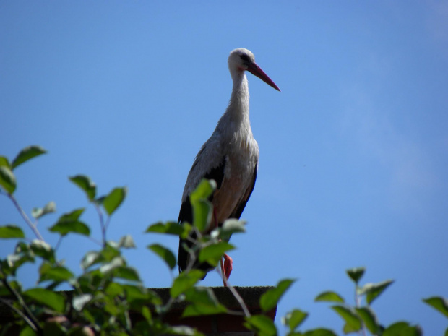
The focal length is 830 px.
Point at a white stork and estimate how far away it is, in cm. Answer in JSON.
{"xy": [227, 159], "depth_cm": 309.8}
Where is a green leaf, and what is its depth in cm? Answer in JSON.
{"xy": [201, 303], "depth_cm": 147.7}
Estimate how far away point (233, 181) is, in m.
3.101
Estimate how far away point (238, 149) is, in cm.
311.8
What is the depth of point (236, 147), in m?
3.112
